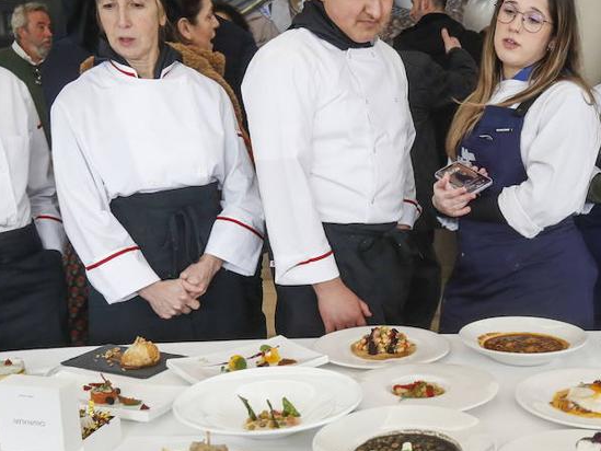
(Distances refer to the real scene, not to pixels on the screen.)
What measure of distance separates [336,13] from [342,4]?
0.12 ft

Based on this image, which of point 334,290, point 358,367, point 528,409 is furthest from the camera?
point 334,290

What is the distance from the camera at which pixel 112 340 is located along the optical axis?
7.78 feet

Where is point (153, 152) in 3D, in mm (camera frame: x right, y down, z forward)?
(-401, -199, 2333)

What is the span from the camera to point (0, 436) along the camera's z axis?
138cm

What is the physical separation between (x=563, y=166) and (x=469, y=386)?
0.88m

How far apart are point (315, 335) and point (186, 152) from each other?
0.65 m

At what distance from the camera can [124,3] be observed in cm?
227

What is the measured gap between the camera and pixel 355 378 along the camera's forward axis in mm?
1679

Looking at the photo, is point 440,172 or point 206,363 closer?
point 206,363

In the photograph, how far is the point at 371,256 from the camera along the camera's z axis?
2.38m

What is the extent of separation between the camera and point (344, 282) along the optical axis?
2.37 meters

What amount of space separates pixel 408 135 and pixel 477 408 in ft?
4.02

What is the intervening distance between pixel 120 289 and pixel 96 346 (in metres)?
0.21

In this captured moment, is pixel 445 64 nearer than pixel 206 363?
No

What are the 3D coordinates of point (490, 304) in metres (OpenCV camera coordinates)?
(0.57, 0.24, 2.35)

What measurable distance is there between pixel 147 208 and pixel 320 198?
0.49m

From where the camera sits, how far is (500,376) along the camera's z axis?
166cm

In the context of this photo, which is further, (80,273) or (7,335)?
(80,273)

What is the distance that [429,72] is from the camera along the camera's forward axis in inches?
115

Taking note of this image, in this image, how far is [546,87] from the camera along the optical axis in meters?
2.24

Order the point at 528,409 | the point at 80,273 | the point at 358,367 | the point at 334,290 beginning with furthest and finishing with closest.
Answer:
the point at 80,273 → the point at 334,290 → the point at 358,367 → the point at 528,409

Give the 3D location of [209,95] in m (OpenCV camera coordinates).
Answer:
(-0.26, -0.38, 2.45)
